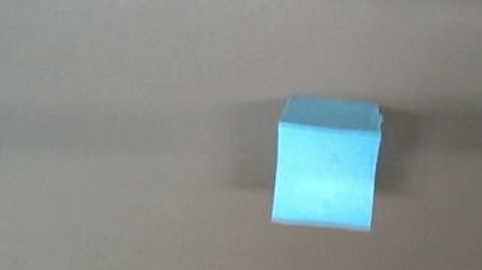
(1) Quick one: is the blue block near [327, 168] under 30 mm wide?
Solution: no
